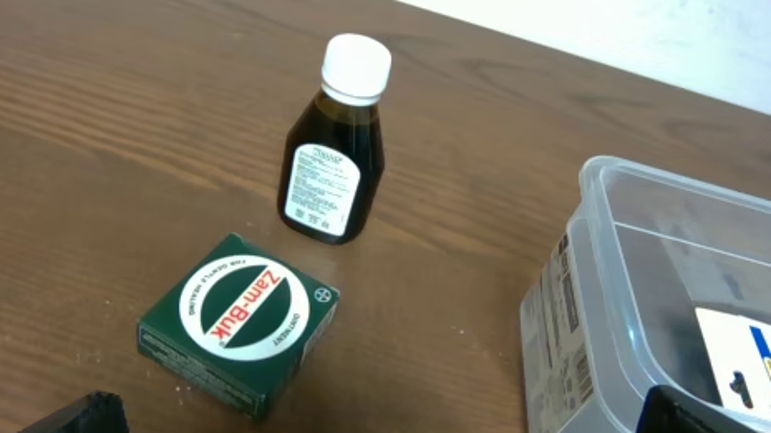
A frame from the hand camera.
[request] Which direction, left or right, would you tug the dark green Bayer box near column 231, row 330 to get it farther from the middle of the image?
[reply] left
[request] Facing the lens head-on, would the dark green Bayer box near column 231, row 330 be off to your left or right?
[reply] right
